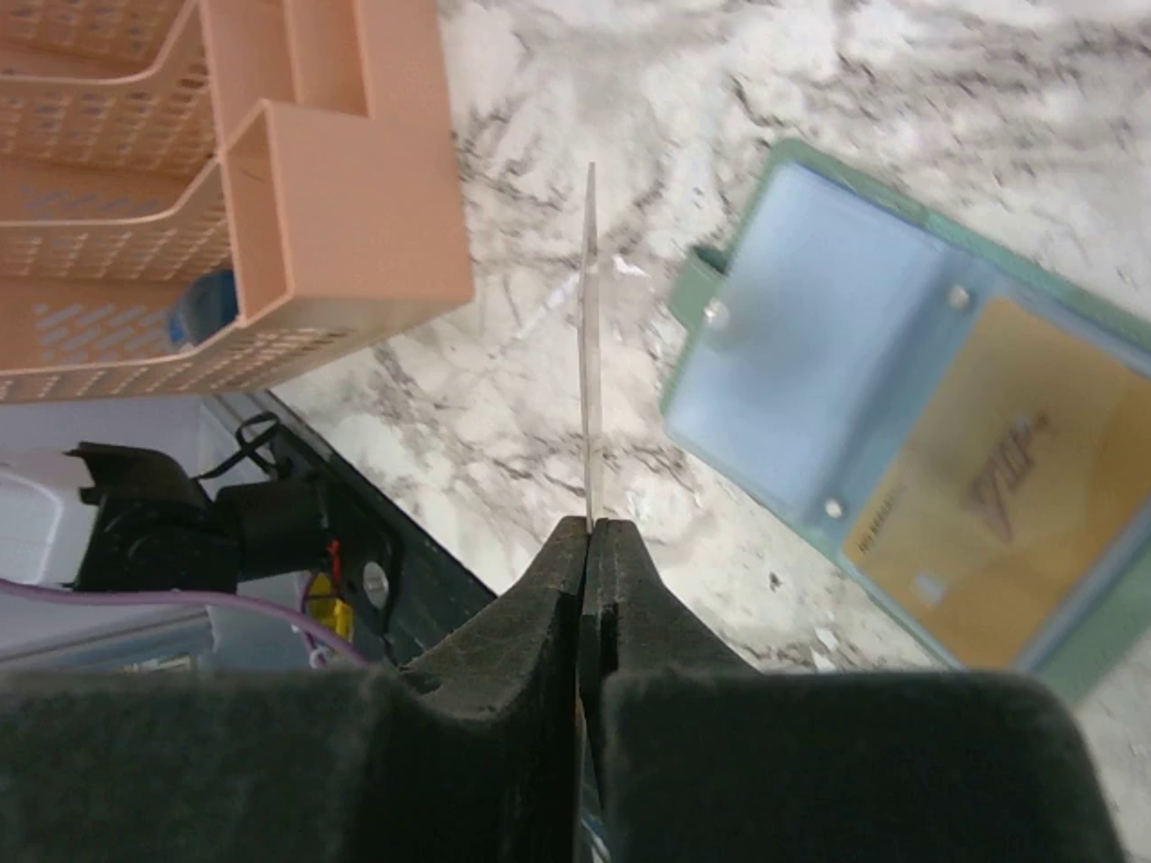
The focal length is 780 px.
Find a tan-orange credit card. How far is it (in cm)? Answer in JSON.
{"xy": [1049, 441], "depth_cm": 18.5}
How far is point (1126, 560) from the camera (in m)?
0.18
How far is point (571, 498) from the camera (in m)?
0.34
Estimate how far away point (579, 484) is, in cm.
33.5
